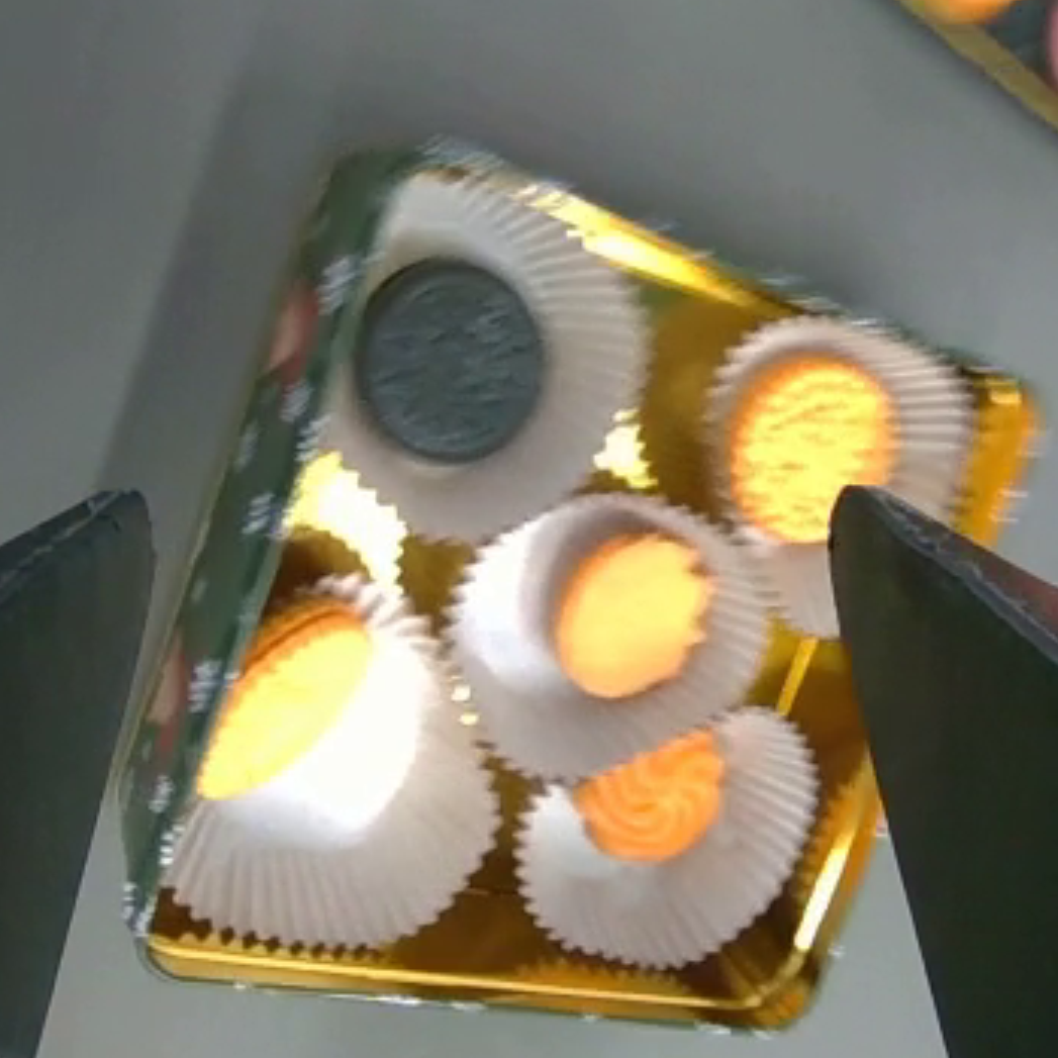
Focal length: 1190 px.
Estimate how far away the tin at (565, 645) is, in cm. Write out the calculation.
Real size ≈ 17.6 cm
Edge pixels: (446, 1002), (698, 252)
Size in the image = sqrt((698 - 446)^2 + (1002 - 252)^2) = 791 px
Depth = focal length * real size / size in the image = 1190 * 17.6 / 791 = 26.5 cm
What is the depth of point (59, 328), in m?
0.249
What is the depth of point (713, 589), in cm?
29.2
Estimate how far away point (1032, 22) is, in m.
0.316
